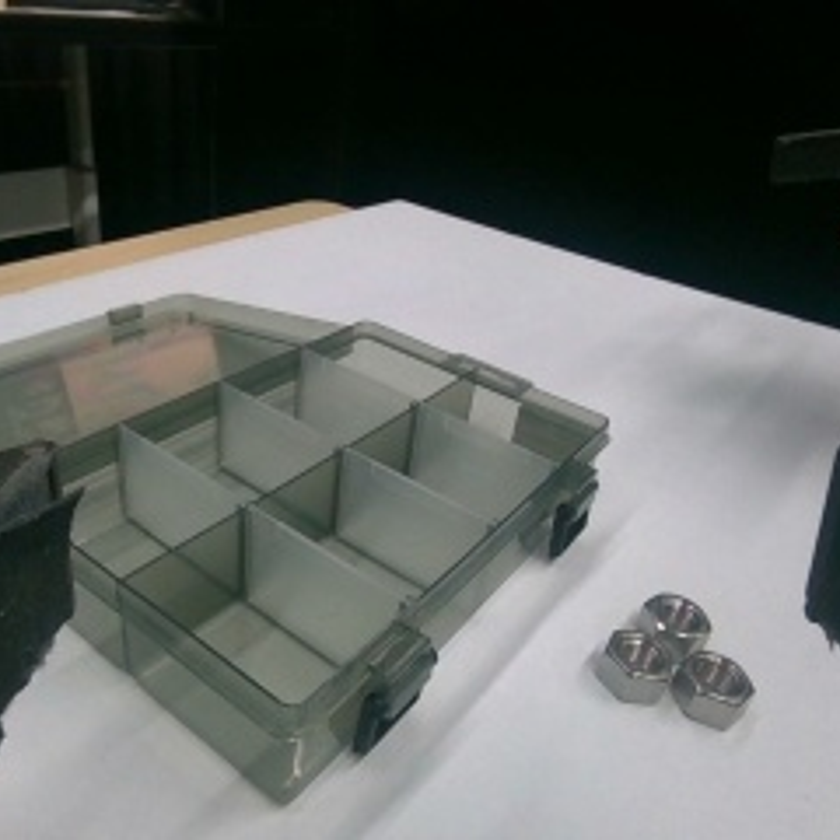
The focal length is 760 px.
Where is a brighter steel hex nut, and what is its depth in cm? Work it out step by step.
Pixel: (673, 617)
Edge pixels: (651, 598), (698, 645)
Apparent size = sqrt((698 - 651)^2 + (645 - 598)^2) = 66 px
Actual size: about 2.1 cm
Distance from the camera = focal length * actual size / apparent size = 760 * 2.1 / 66 = 24.2 cm
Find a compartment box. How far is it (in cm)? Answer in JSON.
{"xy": [327, 477], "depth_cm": 26.6}
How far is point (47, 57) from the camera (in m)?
1.795
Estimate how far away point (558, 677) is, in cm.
24.2
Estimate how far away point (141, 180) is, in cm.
232.3
